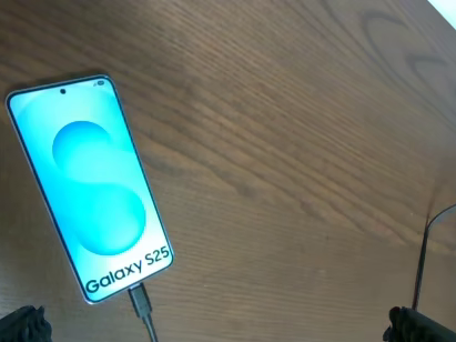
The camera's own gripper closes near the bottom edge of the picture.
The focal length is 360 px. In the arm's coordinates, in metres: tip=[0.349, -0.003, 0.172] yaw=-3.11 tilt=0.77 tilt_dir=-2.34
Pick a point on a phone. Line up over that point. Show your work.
Phone: pixel (68, 118)
Where the gripper would land: (73, 260)
Offset right in the picture ~ -0.007 m
Offset up in the picture ~ 0.093 m
Picture right, in the arm's axes = (cos(yaw), sin(yaw)) = (cos(-3.11), sin(-3.11)) = (-1.000, -0.032)
Picture up, in the arm's axes = (-sin(yaw), cos(yaw)) = (0.032, -1.000)
Move = offset right * picture right + offset up * picture up = -0.007 * (-1.000, -0.032) + 0.093 * (0.032, -1.000) = (0.010, -0.093) m
Target = tip + move = (0.349, -0.003) + (0.010, -0.093) = (0.359, -0.096) m
Distance to move = sqrt(0.010**2 + (-0.093)**2) = 0.094 m
Lined up before the move (within 0.02 m)? 0.094 >= 0.02, so no
